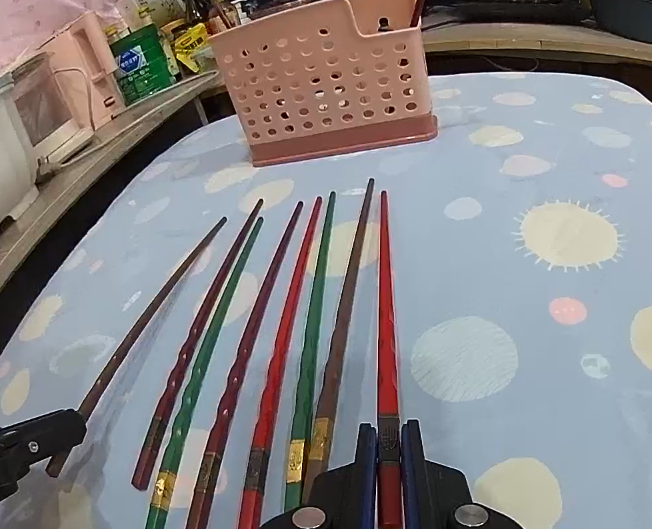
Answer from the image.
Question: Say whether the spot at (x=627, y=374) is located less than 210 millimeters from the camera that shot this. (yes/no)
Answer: Yes.

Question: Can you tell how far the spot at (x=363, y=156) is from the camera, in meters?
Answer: 0.358 meters.

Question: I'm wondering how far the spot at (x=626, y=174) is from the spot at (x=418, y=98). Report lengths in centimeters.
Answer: 18.4 centimeters.

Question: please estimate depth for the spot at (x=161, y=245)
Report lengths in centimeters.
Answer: 34.9 centimeters.

